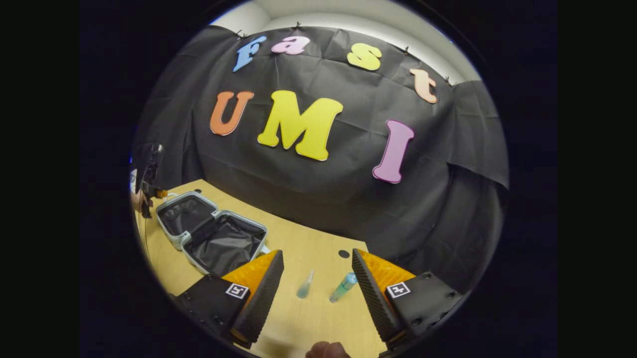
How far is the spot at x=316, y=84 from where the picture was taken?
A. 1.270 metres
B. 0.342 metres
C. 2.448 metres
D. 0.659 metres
D. 0.659 metres
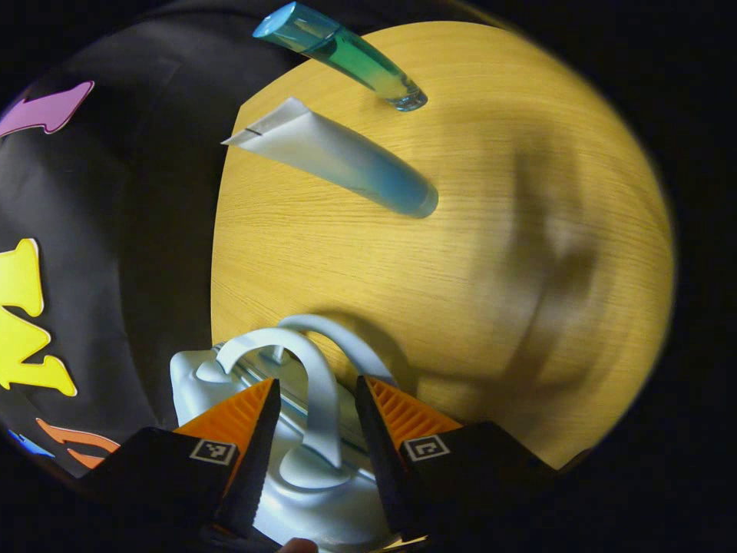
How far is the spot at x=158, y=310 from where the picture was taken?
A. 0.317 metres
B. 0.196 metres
A. 0.317 metres
